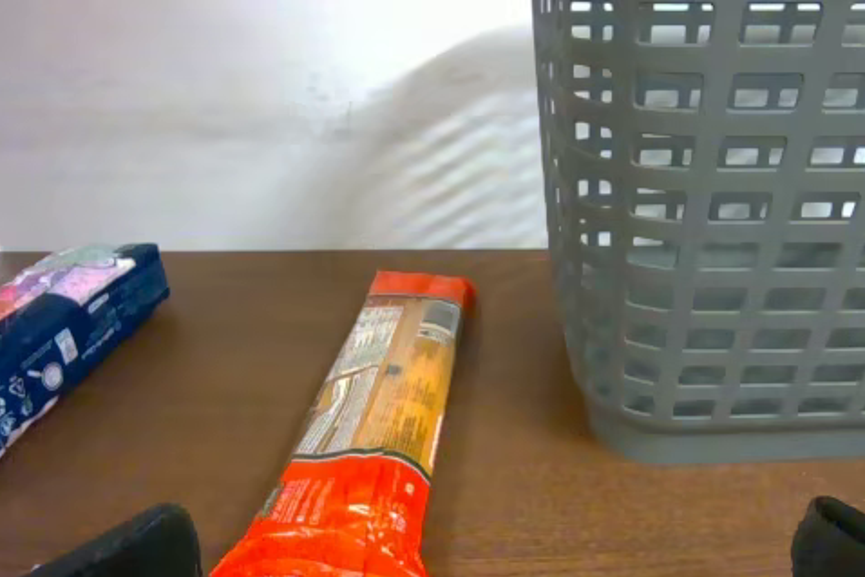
Q1. Is the orange packet less than 0.5 m away from the gripper tips or not? Format: JSON
A1. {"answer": true}

